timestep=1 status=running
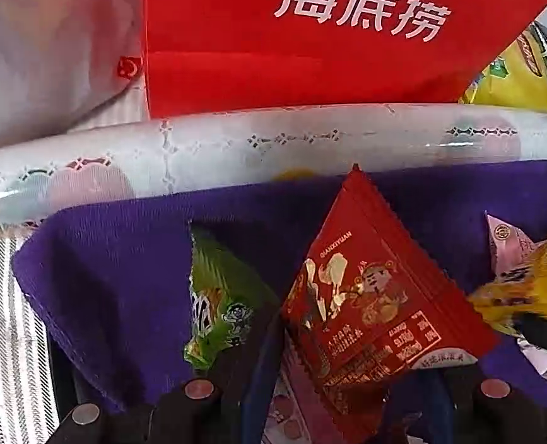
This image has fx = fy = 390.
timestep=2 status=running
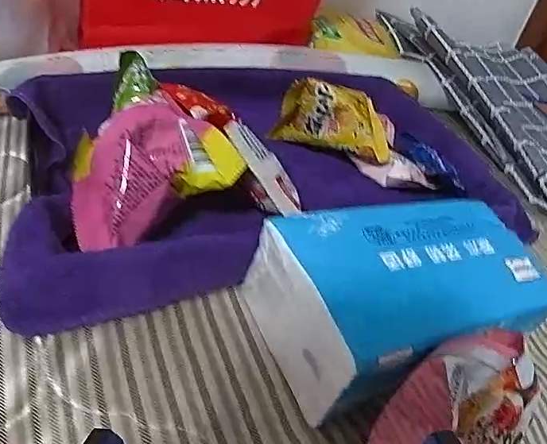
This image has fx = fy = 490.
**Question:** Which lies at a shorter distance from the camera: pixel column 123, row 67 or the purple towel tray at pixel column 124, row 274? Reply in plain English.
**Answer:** The purple towel tray at pixel column 124, row 274, by the look of it.

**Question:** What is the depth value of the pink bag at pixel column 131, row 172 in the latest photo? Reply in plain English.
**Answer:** That's 24.0 cm.

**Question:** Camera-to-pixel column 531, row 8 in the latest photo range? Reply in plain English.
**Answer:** Maybe 68.1 cm.

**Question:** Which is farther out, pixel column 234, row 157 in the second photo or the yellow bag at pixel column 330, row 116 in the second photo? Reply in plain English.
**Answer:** The yellow bag at pixel column 330, row 116 in the second photo is farther.

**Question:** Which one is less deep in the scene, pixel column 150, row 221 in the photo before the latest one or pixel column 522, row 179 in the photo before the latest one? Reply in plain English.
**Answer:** The closer one is pixel column 150, row 221 in the photo before the latest one.

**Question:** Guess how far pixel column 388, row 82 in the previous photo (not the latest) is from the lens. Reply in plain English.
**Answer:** Depth: 22.4 cm.

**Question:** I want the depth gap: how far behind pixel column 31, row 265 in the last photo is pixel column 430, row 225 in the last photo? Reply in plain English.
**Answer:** It's 4.5 cm deeper.

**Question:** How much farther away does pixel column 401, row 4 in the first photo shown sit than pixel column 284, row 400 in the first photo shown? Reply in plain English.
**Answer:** That's about 5.4 cm.

